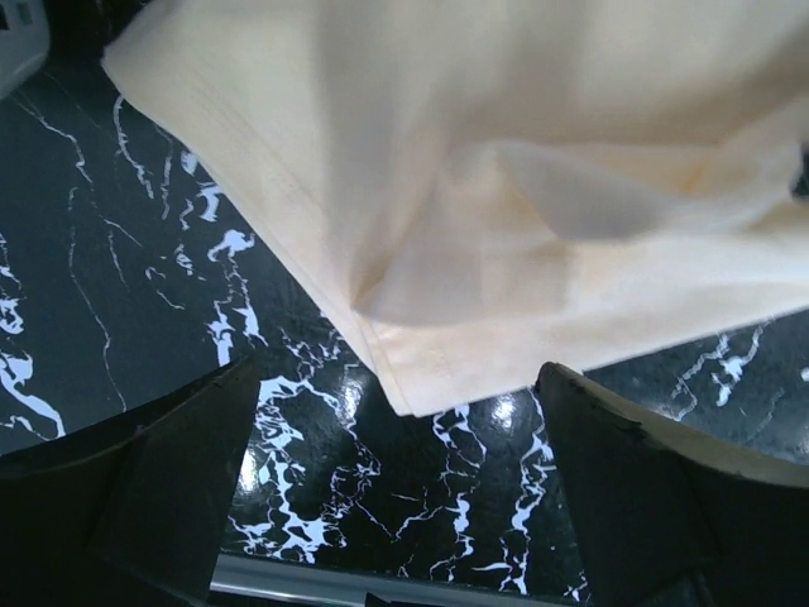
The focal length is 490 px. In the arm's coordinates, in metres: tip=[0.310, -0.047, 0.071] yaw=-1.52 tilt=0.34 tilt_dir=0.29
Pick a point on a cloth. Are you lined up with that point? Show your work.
Cloth: at (503, 186)
Going straight down, the gripper lands at: (415, 279)
Gap right in the picture ≈ 0.032 m
Gap up in the picture ≈ 0.040 m
Picture right, in the arm's axes = (cos(yaw), sin(yaw)) = (cos(-1.52), sin(-1.52)) = (0.051, -0.999)
Picture up, in the arm's axes = (-sin(yaw), cos(yaw)) = (0.999, 0.051)
Move = gap right × picture right + gap up × picture up = 0.032 × (0.051, -0.999) + 0.040 × (0.999, 0.051) = (0.042, -0.030) m
New position = tip + move = (0.310, -0.047) + (0.042, -0.030) = (0.352, -0.077) m
Length of the move = √(0.042² + (-0.030)²) = 0.052 m
Lined up (within 0.02 m)? 0.052 ≥ 0.02, so no
